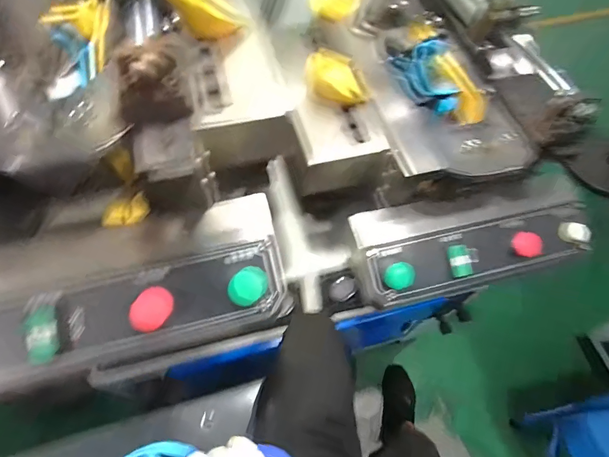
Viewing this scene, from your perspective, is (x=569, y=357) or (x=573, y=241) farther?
(x=569, y=357)

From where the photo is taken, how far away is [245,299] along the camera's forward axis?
1.398 feet

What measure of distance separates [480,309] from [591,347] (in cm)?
41.5

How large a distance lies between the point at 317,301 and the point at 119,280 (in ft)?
1.302

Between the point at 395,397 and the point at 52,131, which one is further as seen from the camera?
the point at 395,397

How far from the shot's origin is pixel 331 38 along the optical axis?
0.683m

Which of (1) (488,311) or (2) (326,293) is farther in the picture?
(1) (488,311)

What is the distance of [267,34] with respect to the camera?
2.844ft

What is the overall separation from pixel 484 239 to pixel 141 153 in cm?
71.0

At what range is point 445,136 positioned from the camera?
569 millimetres

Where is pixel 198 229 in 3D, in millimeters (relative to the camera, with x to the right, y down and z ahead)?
(-136, 1, 458)

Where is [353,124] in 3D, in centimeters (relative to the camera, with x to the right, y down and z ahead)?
(8.3, -17.6, 60.0)

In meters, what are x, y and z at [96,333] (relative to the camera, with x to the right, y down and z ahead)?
(-0.246, 0.125, 0.420)

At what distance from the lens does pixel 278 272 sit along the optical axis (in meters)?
0.454

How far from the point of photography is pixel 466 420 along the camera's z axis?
1357 mm

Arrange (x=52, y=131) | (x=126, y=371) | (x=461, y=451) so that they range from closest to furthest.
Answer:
(x=52, y=131) → (x=126, y=371) → (x=461, y=451)

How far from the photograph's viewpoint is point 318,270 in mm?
719

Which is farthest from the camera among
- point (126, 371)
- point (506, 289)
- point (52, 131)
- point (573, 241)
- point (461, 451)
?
point (506, 289)

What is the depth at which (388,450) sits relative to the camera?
73.4 centimetres

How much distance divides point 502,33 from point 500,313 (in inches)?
40.29

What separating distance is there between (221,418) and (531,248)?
0.575 metres

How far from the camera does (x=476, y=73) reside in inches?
26.16

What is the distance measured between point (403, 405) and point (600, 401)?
0.656 m
